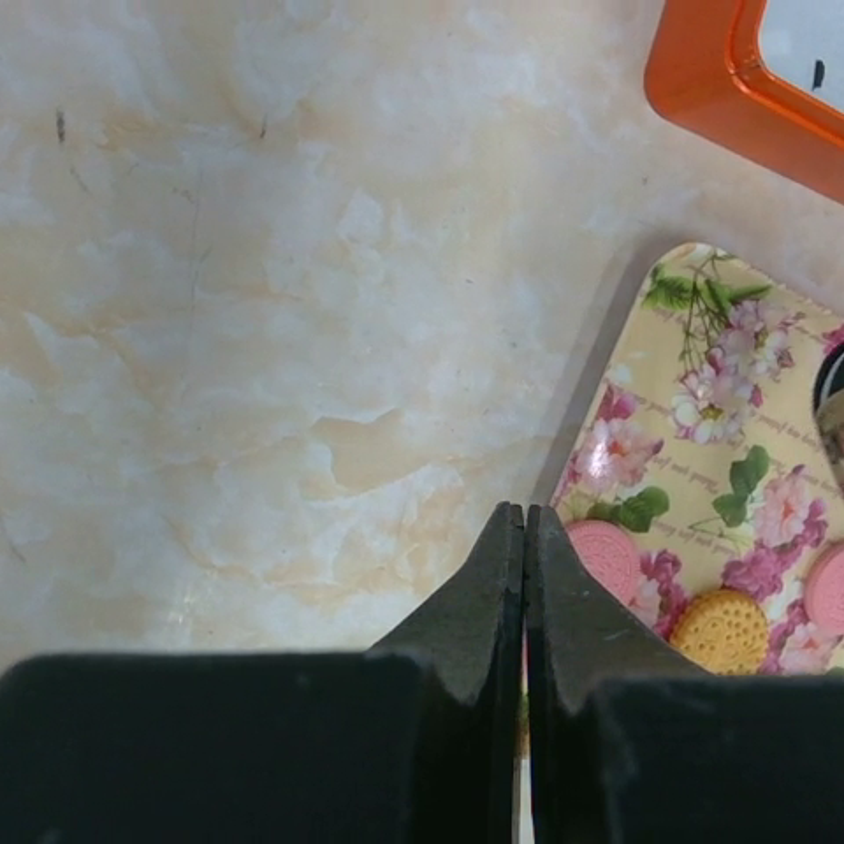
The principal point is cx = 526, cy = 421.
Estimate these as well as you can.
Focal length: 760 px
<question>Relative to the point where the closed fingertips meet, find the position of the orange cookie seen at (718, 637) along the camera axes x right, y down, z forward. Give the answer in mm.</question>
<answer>82, 73, 176</answer>
